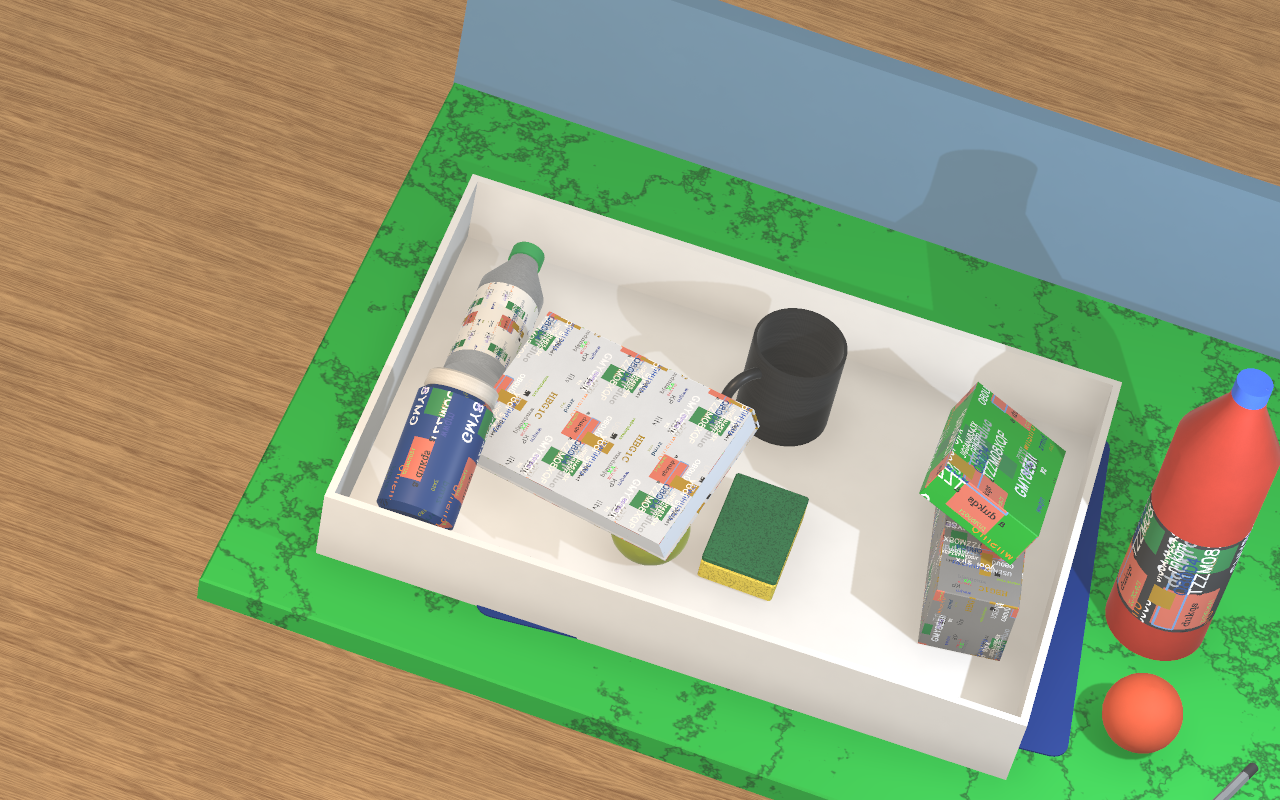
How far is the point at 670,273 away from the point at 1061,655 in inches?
19.43

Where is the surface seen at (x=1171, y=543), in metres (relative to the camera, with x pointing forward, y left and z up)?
(3.173, -0.436, -0.118)

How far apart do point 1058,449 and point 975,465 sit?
0.134 metres

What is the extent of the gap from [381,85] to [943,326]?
141.1cm

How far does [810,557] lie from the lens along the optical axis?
3288 millimetres

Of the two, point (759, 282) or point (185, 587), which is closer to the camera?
point (759, 282)

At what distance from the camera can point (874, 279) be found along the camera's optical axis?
351.8 cm

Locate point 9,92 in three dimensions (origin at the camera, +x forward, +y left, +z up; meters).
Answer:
(4.534, 0.739, 0.361)

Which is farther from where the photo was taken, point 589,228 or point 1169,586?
point 589,228

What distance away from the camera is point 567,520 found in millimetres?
3272

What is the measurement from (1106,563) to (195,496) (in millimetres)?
1222

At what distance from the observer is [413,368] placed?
335.7 centimetres

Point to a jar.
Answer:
(439, 448)

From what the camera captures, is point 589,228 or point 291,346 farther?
point 291,346

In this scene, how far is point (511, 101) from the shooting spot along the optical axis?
11.999 feet

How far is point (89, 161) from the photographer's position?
4.482m

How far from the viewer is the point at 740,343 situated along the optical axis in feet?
11.274

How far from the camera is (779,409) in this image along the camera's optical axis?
3.330 meters

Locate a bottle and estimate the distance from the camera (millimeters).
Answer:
(1196, 522), 3143 millimeters
